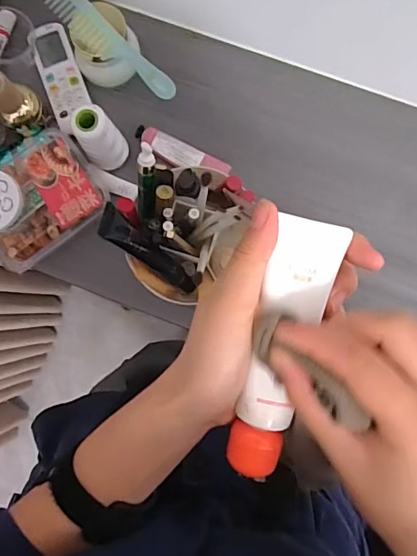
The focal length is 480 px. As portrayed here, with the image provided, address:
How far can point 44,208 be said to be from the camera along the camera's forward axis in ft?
1.788

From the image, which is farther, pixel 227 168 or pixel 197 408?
pixel 227 168

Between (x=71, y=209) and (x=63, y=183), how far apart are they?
3.0 cm

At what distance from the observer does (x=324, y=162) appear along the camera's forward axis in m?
0.613

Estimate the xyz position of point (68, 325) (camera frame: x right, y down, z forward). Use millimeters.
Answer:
(-389, 132, 1325)

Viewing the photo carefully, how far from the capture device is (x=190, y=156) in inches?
23.07

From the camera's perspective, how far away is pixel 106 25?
21.19 inches

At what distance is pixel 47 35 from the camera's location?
589 mm

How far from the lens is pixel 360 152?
0.603 m

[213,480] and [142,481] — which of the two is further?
[213,480]

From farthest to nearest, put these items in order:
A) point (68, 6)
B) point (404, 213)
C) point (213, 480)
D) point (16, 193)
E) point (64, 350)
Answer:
point (64, 350), point (404, 213), point (68, 6), point (16, 193), point (213, 480)

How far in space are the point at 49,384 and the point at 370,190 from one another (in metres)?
1.058

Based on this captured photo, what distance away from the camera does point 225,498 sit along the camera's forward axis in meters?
0.315

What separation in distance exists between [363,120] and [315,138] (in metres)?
0.060

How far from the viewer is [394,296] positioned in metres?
0.584

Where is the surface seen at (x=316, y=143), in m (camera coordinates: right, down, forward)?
(0.137, -0.171, 0.611)

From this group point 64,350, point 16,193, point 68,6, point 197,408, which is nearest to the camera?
point 197,408

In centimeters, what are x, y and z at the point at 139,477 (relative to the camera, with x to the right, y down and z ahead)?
(-3.6, 10.5, 25.4)

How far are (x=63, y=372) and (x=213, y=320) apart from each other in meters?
1.207

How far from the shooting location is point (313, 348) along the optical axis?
0.700 ft

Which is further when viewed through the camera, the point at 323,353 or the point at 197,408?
the point at 197,408

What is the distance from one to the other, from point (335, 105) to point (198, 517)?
1.633 ft

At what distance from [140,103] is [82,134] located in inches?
6.10
